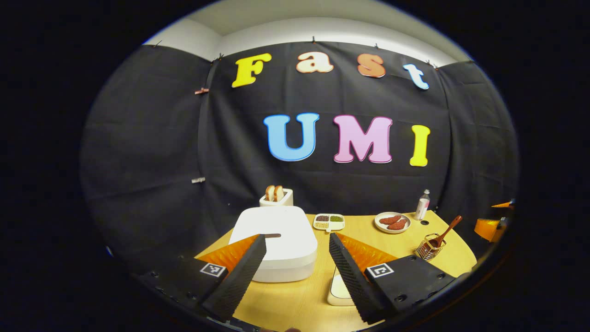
> The spot at [196, 89] vs the spot at [356, 264]: is the first one farther from the camera?
Yes
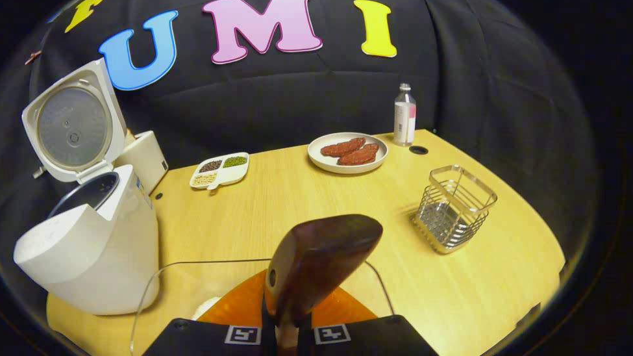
> The wooden spoon near [323, 256] vs the yellow wooden desk near [284, 201]: is the first one farther from the camera?
No
